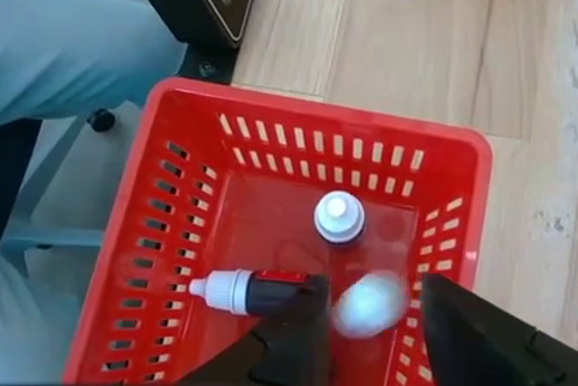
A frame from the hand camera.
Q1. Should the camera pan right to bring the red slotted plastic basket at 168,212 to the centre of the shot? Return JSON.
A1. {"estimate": "no"}

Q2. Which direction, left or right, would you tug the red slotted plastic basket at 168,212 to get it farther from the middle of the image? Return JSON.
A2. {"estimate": "left"}

